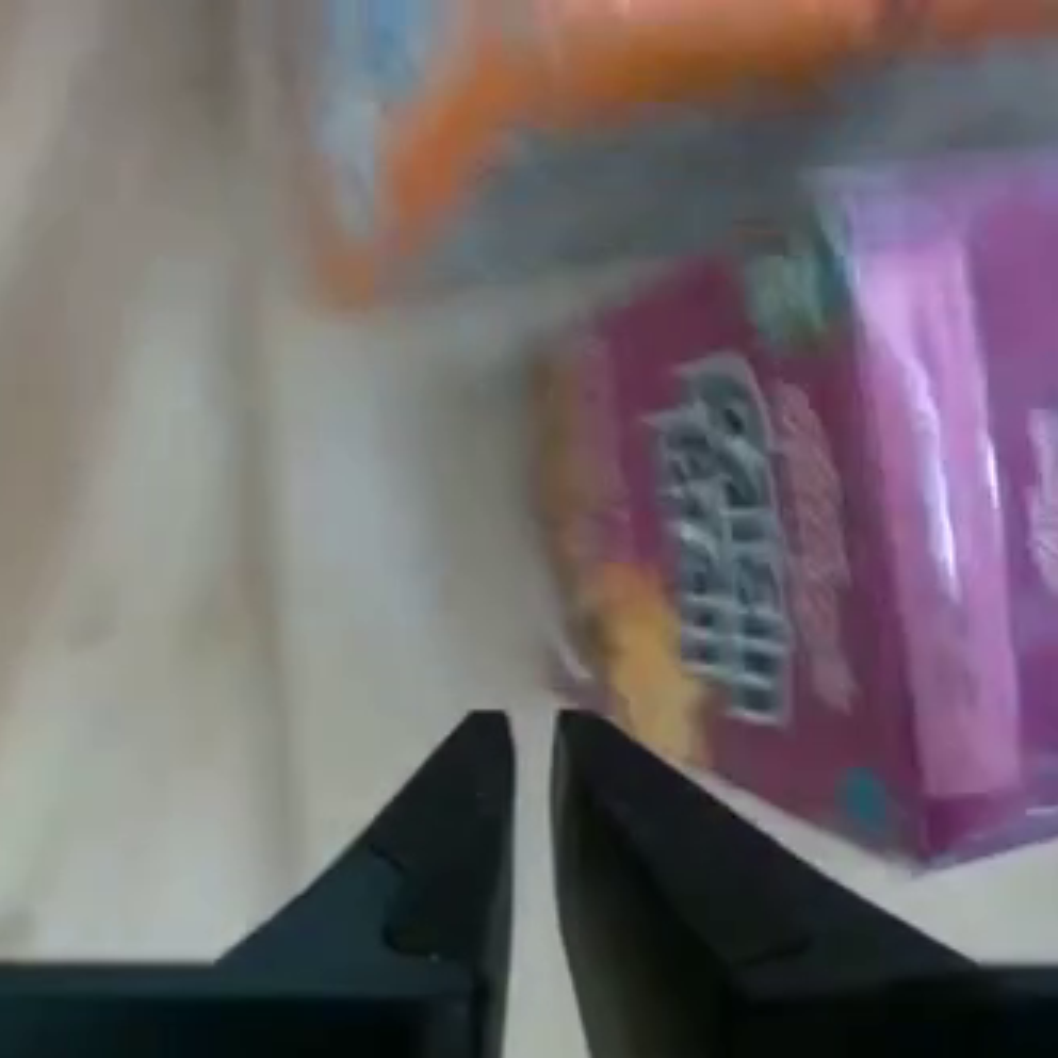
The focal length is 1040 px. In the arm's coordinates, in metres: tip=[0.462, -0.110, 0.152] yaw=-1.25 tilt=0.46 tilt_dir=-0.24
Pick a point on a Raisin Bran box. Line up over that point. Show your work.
Raisin Bran box: pixel (877, 465)
Where the gripper would land: (341, 680)
Offset right in the picture: about 0.036 m
Offset up in the picture: about 0.031 m
Picture right, in the arm's axes = (cos(yaw), sin(yaw)) = (cos(-1.25), sin(-1.25)) = (0.315, -0.949)
Picture up, in the arm's axes = (-sin(yaw), cos(yaw)) = (0.949, 0.315)
Move = offset right * picture right + offset up * picture up = 0.036 * (0.315, -0.949) + 0.031 * (0.949, 0.315) = (0.041, -0.024) m
Target = tip + move = (0.462, -0.110) + (0.041, -0.024) = (0.503, -0.134) m
Distance to move = sqrt(0.041^2 + (-0.024)^2) = 0.048 m
Lined up before moving (within 0.02 m)? 0.048 >= 0.02, so no
